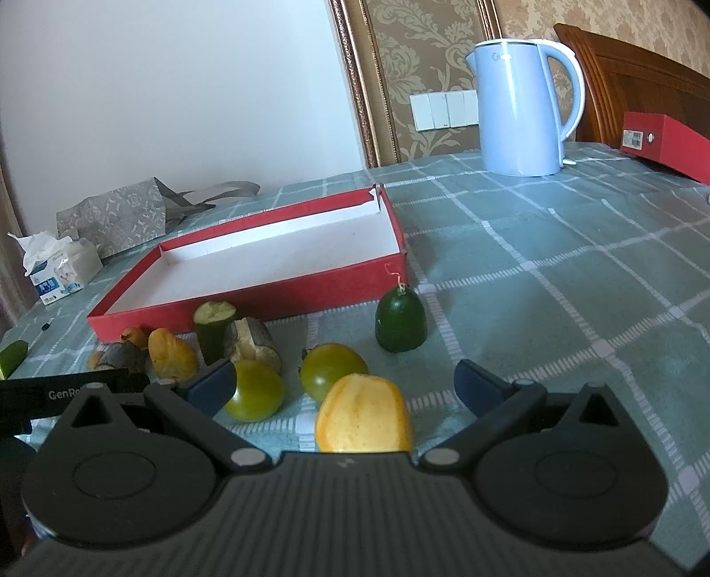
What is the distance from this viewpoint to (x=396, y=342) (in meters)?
0.193

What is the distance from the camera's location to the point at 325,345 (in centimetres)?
17.3

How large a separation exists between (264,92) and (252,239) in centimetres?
53.5

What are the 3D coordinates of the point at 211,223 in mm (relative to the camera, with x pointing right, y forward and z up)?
(-249, 567, 109)

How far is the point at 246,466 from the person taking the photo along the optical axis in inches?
2.12

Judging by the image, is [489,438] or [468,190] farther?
[468,190]

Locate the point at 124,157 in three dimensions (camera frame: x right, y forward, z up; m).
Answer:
(-0.650, 0.755, 0.366)

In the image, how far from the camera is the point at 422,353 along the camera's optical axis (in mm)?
195

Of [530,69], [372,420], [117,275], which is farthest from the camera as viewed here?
[117,275]

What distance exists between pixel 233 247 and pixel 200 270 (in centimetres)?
5.8

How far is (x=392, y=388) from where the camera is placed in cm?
14.2

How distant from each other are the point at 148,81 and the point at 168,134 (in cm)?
18.1

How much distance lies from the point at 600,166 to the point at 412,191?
38.6cm

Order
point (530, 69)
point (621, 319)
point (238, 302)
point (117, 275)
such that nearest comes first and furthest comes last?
point (621, 319), point (238, 302), point (530, 69), point (117, 275)

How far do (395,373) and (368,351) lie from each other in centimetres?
2.6

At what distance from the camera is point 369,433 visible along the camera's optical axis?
0.124 metres

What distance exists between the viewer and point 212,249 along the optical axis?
0.422 metres

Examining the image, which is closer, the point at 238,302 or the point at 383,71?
the point at 238,302

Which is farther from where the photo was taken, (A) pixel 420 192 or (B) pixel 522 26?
(B) pixel 522 26

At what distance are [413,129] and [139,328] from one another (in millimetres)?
695

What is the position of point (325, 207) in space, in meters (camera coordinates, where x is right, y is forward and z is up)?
(-0.027, 0.402, 0.094)

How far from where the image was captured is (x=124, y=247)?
542 mm

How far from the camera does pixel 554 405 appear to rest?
0.073 m
